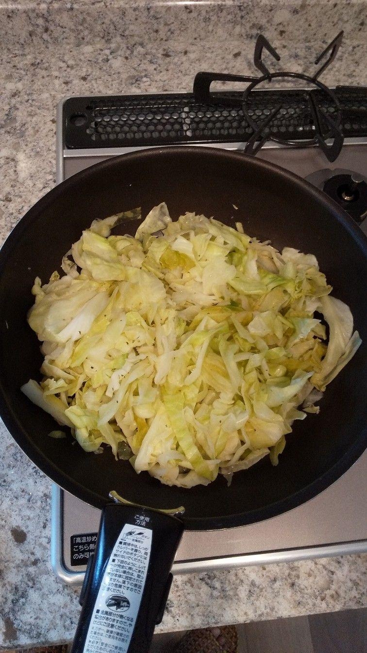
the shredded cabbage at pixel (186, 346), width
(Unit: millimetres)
Around 235 millimeters
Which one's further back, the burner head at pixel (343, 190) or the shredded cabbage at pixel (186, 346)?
The burner head
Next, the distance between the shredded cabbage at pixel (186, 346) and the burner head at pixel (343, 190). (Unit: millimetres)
Around 229 millimeters
